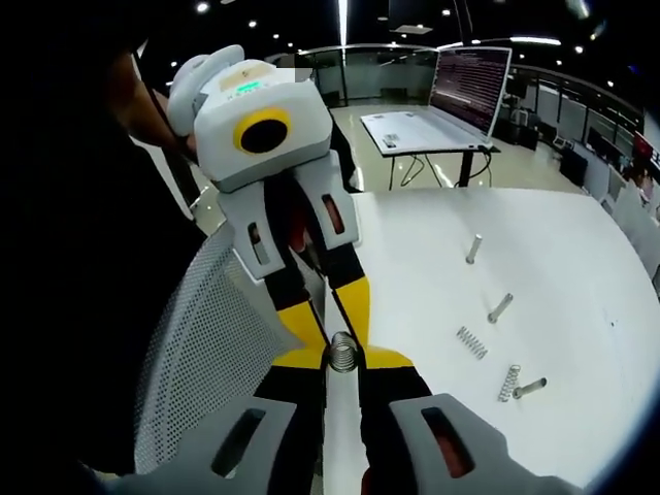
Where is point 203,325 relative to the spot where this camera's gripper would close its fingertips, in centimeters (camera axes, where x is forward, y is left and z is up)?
(4.5, 13.2, -0.8)

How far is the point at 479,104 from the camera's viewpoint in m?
0.329

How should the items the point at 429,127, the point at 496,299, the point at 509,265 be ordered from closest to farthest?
the point at 496,299 → the point at 509,265 → the point at 429,127

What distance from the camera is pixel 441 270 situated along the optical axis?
0.325m

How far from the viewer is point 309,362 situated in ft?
0.293

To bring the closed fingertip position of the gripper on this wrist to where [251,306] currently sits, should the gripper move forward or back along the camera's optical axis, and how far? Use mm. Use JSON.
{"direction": "forward", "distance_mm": 100}

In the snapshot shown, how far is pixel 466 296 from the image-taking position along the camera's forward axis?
0.283 metres

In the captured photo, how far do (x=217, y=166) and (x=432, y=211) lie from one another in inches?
17.24

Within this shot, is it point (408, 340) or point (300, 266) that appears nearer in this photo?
point (408, 340)

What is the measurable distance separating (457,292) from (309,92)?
0.317 m

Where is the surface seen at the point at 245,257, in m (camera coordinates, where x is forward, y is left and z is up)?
(0.124, 0.056, -0.003)

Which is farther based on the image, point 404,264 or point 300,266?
point 404,264

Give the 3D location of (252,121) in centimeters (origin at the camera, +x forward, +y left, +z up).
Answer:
(7.3, 3.6, 5.4)

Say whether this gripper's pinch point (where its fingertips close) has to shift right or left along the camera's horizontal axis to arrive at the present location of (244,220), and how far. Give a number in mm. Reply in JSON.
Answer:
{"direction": "left", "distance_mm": 62}

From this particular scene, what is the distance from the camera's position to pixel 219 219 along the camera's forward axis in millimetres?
2031

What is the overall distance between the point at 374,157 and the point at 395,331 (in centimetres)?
276.4

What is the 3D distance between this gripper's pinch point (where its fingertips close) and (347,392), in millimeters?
138

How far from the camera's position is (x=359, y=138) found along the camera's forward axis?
331.7 cm

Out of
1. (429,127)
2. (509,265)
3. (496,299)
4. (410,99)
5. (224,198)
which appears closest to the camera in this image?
(224,198)

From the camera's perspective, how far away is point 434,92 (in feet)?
1.680

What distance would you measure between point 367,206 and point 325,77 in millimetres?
5958

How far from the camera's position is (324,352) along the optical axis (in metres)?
0.106

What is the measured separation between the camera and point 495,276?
0.296 meters

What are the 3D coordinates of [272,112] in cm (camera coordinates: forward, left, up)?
(7.4, 2.7, 5.8)

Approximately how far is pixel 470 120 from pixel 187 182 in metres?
2.789

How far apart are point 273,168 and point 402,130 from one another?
451mm

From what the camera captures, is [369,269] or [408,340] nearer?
[408,340]
